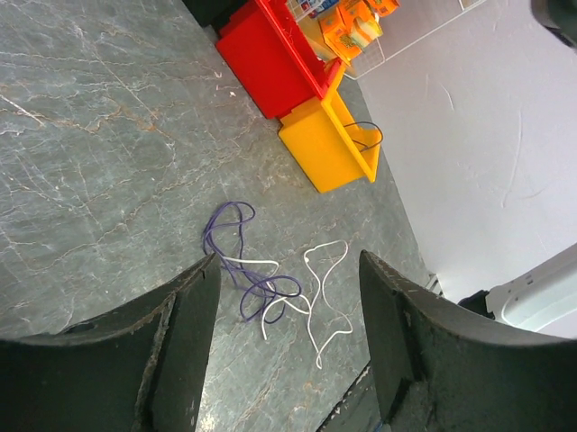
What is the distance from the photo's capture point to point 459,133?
75.0 centimetres

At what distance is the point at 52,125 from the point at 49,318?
0.386 feet

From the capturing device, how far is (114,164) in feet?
0.804

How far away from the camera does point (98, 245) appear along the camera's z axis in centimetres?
21.8

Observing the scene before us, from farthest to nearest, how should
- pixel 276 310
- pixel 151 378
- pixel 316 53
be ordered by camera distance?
pixel 316 53 → pixel 276 310 → pixel 151 378

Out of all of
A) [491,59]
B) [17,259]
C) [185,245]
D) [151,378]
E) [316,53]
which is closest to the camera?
[151,378]

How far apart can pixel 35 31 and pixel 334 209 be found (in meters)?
0.371

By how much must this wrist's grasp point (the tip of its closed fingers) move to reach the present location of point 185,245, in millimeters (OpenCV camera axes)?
(-82, 2, 123)

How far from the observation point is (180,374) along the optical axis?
9.5 cm

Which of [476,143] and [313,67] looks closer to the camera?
[313,67]

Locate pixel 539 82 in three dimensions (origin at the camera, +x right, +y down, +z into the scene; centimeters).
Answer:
(47.2, -25.9, 67.2)

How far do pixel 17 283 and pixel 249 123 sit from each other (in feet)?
0.900

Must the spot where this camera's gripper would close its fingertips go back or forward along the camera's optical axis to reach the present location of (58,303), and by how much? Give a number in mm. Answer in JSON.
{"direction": "forward", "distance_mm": 42}

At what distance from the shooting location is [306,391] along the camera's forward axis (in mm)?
332

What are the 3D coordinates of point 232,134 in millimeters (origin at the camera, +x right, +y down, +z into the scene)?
(-64, -85, 365)

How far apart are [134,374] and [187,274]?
0.051 metres

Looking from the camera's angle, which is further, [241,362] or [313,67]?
[313,67]

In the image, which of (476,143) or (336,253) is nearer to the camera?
(336,253)

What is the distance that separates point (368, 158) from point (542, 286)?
270 mm

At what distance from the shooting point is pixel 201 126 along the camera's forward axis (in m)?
0.331

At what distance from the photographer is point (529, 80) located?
67.9cm

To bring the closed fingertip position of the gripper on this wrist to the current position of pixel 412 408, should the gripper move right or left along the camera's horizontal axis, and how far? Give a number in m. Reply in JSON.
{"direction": "right", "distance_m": 0.031}

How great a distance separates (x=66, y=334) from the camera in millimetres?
69

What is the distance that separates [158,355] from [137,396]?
0.036 ft

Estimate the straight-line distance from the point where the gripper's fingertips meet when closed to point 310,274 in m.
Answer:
0.257

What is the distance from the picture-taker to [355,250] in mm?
516

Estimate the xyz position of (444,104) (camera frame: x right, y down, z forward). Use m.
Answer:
(0.323, -0.242, 0.756)
